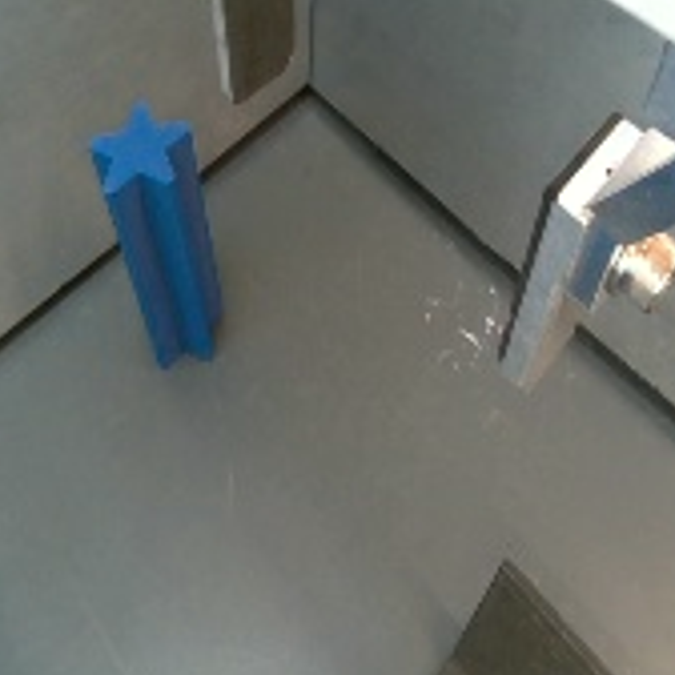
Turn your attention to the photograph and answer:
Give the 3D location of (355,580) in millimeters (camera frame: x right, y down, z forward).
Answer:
(8, 82, 286)

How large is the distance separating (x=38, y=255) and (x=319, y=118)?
7.45 inches

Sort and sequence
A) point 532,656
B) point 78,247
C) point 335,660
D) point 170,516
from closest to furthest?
1. point 532,656
2. point 335,660
3. point 170,516
4. point 78,247

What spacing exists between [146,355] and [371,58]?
19.7 cm

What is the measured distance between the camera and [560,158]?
1.099 ft

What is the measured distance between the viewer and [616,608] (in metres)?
0.280

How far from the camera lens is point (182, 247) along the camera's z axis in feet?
0.927

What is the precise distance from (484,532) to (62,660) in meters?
0.192

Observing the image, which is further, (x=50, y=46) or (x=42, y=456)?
(x=50, y=46)

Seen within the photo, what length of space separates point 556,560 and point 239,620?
145 mm

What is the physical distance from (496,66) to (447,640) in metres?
0.231

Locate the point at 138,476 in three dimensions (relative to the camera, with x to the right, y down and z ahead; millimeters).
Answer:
(-98, 51, 310)

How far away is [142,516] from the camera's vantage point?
301 mm

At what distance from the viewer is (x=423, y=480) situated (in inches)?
12.12

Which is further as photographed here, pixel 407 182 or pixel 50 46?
pixel 407 182

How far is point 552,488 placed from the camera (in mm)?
306

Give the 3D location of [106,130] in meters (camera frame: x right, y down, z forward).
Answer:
(-0.132, -0.089, 0.357)

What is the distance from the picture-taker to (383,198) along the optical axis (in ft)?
1.285

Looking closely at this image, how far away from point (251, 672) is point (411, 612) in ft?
0.237

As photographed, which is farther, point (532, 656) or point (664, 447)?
point (664, 447)

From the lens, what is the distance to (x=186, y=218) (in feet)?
0.920

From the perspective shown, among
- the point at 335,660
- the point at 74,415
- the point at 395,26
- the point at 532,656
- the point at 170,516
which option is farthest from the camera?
the point at 395,26

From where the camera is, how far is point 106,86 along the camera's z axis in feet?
1.168
